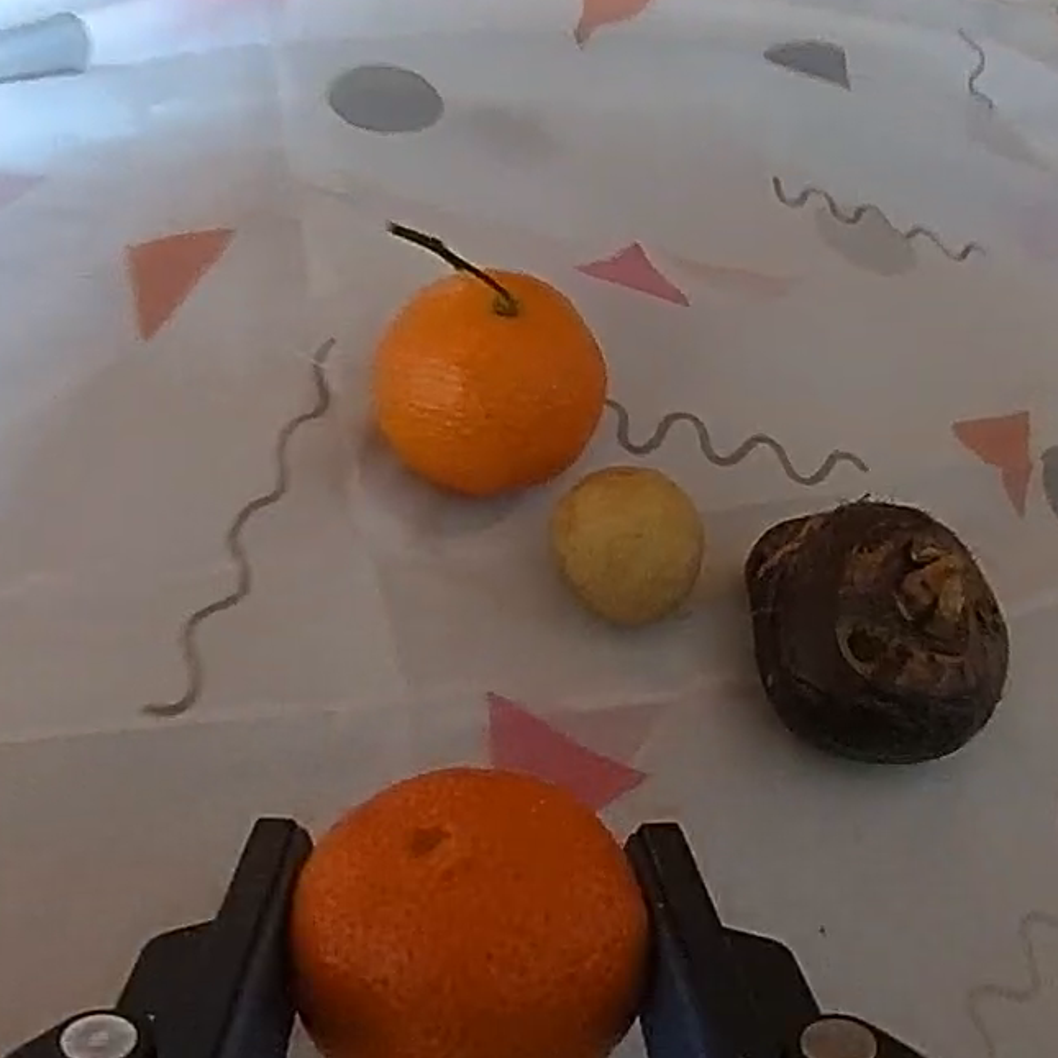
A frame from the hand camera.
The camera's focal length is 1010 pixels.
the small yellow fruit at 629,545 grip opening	2.5cm
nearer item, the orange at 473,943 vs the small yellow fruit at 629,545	the orange
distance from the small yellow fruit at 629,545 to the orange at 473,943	8.1cm
